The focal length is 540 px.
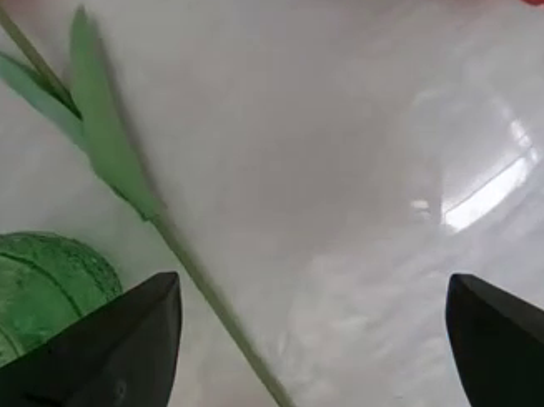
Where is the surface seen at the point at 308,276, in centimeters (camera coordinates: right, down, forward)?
(1.6, 3.3, 23.9)

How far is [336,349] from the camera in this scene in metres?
0.24

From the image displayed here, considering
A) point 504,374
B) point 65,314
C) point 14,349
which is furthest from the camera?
point 65,314

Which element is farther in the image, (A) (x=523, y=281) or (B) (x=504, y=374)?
(A) (x=523, y=281)

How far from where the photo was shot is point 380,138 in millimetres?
228

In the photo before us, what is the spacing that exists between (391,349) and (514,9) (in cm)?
15.2

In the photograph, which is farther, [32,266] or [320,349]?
[320,349]

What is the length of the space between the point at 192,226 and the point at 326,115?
0.08 m

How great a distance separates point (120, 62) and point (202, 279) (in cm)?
10.2

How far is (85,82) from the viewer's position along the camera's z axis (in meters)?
0.23

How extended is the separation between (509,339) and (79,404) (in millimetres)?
63

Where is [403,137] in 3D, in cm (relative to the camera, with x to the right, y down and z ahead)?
(5.5, -2.8, 22.7)

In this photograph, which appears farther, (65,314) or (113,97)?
(113,97)

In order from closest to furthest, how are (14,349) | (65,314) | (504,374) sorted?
(504,374)
(14,349)
(65,314)

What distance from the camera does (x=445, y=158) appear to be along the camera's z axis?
0.746 feet

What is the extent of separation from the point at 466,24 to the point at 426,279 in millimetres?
108

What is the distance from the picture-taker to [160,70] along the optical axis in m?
0.23

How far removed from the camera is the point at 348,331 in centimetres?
24.1

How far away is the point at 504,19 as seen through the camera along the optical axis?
0.715ft

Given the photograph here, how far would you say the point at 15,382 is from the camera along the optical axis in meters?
0.06

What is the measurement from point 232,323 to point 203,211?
0.05 metres

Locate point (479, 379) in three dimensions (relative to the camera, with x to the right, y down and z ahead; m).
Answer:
(0.036, 0.030, 0.092)

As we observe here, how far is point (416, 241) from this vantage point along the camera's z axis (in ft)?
0.77
